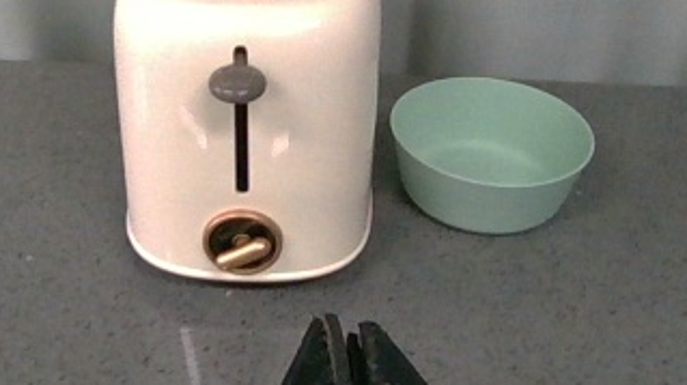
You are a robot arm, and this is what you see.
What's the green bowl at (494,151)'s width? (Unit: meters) Close to 0.113 meters.
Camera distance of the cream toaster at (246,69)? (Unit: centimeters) About 36.1 centimeters from the camera.
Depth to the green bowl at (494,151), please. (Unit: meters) Estimated at 0.568 meters.
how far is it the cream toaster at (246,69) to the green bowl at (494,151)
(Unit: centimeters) It's about 26.3 centimeters.
